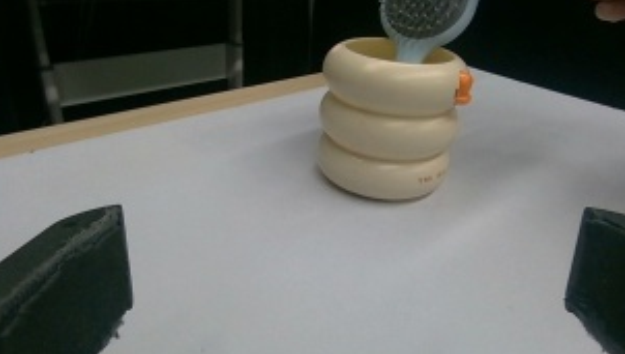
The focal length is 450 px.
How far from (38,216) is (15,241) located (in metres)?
0.03

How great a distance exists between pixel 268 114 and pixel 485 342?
31.4cm

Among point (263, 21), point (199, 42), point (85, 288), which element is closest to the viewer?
point (85, 288)

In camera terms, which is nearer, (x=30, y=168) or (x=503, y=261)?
(x=503, y=261)

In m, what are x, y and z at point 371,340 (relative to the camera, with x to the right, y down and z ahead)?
(0.029, 0.079, 0.216)

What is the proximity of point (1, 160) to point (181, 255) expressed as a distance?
0.19m

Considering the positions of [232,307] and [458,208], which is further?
[458,208]

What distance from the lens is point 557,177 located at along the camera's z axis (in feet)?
1.28

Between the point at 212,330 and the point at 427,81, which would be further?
the point at 427,81

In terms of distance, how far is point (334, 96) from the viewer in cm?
32.0

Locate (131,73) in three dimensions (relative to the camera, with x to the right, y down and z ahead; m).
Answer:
(-0.681, -0.389, 1.693)

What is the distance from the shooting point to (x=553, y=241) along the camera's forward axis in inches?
12.03

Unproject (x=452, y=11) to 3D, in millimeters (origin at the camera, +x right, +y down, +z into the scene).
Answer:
(93, -110, 302)

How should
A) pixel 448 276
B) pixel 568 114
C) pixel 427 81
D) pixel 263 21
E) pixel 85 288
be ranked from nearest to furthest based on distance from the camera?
pixel 85 288 < pixel 448 276 < pixel 427 81 < pixel 568 114 < pixel 263 21

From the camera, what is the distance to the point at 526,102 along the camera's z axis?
57.2cm

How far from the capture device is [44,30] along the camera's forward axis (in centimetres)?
143.0

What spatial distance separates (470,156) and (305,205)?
18.5cm

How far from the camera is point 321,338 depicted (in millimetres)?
215

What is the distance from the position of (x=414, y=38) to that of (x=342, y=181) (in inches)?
4.40

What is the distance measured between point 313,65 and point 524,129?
53.80 inches

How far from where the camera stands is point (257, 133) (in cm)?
42.2

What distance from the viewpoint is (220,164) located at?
14.24 inches

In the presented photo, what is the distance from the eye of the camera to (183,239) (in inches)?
10.77
